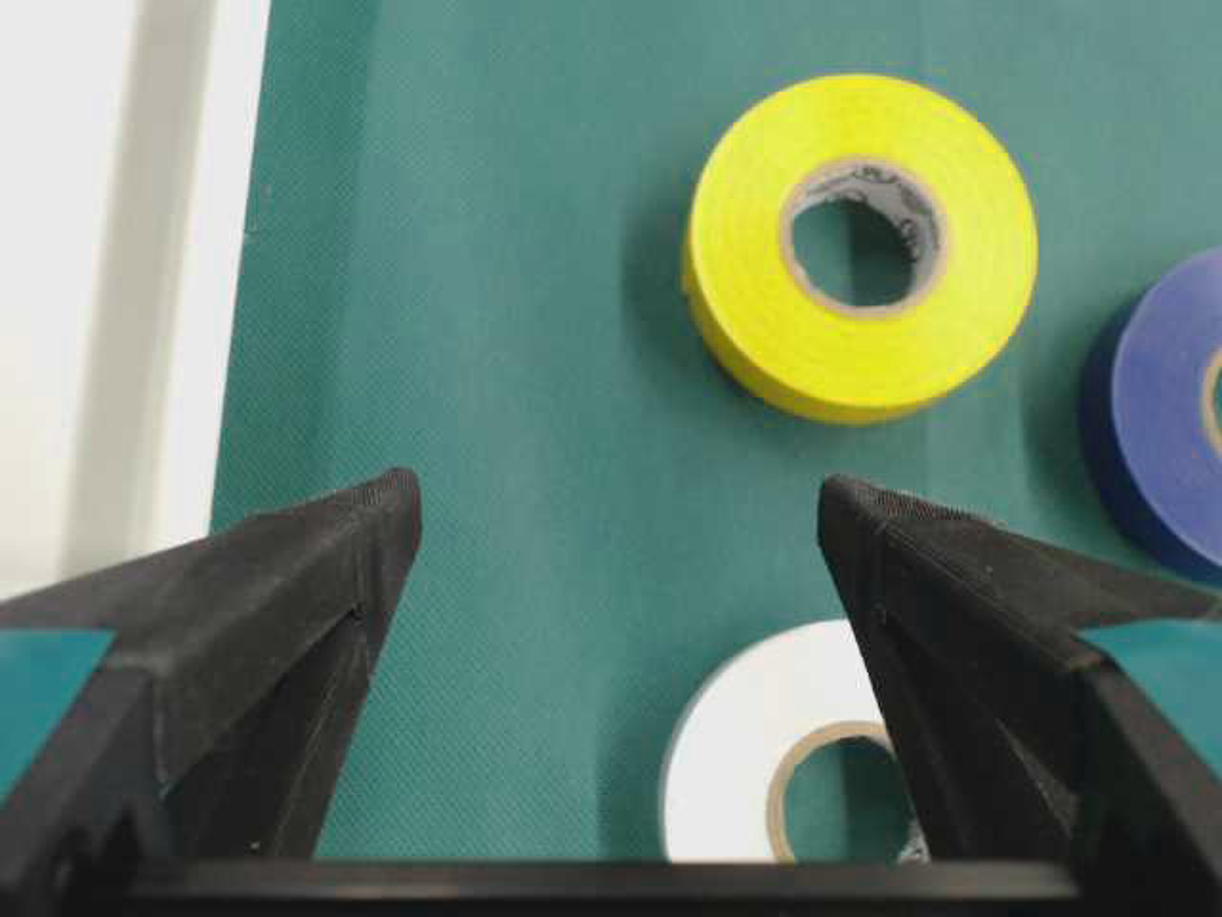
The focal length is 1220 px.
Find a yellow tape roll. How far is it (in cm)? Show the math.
Pixel: (881, 142)
Opposite edges: (696, 196), (1026, 306)
Apparent span = √((1026 - 696)² + (306 - 196)²) = 348 px
Physical span ≈ 7.3 cm
Depth = focal length × physical span / apparent span = 1220 × 7.3 / 348 = 25.6 cm
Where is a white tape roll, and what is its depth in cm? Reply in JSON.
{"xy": [795, 696], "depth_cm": 23.9}
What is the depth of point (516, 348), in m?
0.267
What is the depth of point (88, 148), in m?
0.270
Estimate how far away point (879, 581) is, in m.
0.136
